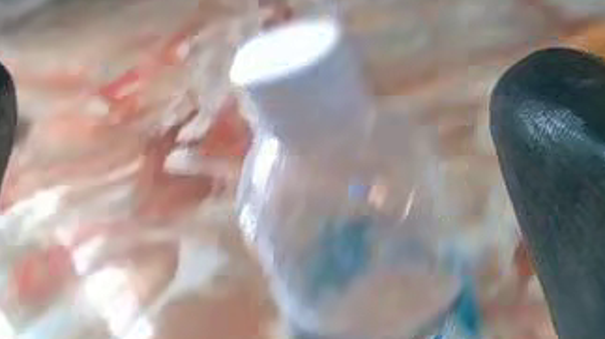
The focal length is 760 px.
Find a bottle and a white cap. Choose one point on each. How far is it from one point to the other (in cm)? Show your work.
Bottle: at (341, 216), depth ≈ 19.1 cm
White cap: at (300, 85), depth ≈ 18.1 cm
Offset in the image plane ≈ 3.5 cm
Depth offset = 19.1 − 18.1 = 1.0 cm
Total distance = √(offset in the image plane² + depth offset²) = √(3.5² + 1.0²) = 3.6 cm
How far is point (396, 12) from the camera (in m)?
0.53
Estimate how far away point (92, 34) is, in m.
0.75
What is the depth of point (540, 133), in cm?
8.7
